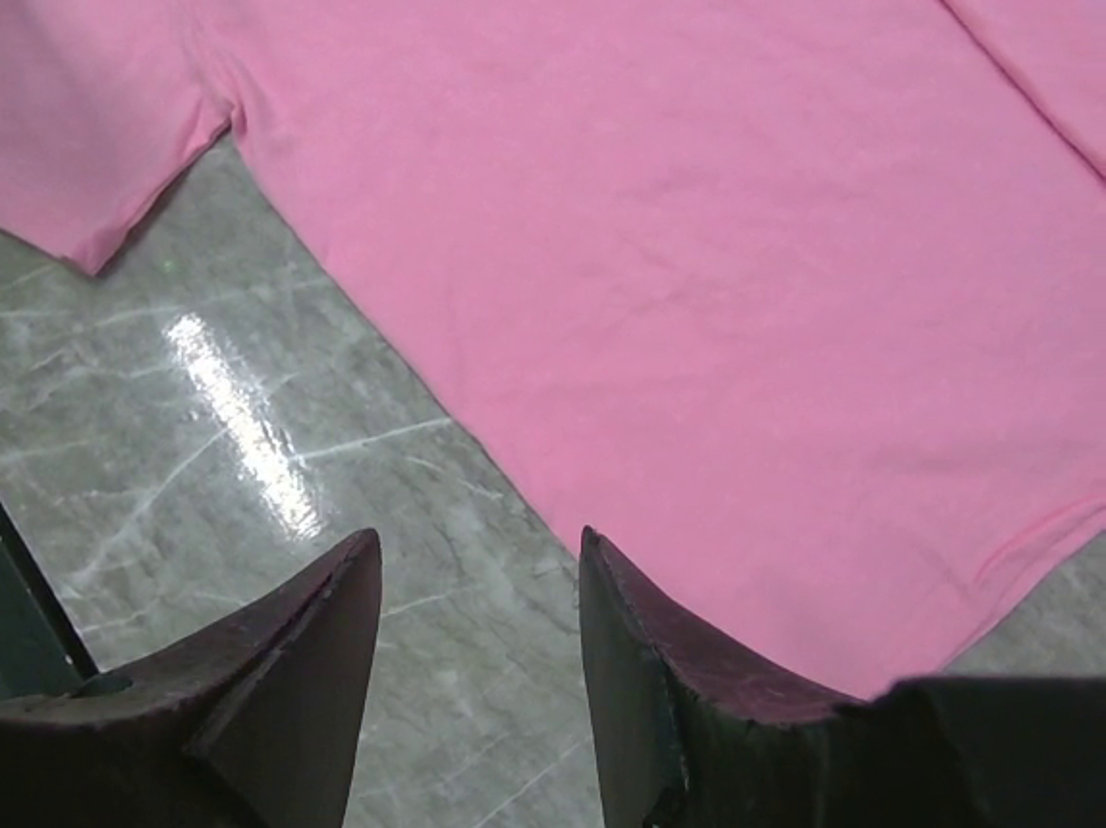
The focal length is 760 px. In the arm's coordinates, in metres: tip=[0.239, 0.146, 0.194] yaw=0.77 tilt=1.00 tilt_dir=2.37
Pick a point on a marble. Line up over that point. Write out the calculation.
Marble: pixel (186, 419)
Spot straight below the gripper: (519, 549)
Error right in the picture ≈ -0.153 m
Error up in the picture ≈ 0.059 m
Picture right, in the arm's axes = (cos(yaw), sin(yaw)) = (cos(0.77), sin(0.77)) = (0.718, 0.696)
Picture up, in the arm's axes = (-sin(yaw), cos(yaw)) = (-0.696, 0.718)
Move = error right × picture right + error up × picture up = -0.153 × (0.718, 0.696) + 0.059 × (-0.696, 0.718) = (-0.151, -0.064) m
Goal = tip + move = (0.239, 0.146) + (-0.151, -0.064) = (0.088, 0.082) m
Distance to move = √((-0.151)² + (-0.064)²) = 0.164 m
Lined up to begin with (within 0.02 m)? 0.164 ≥ 0.02, so no
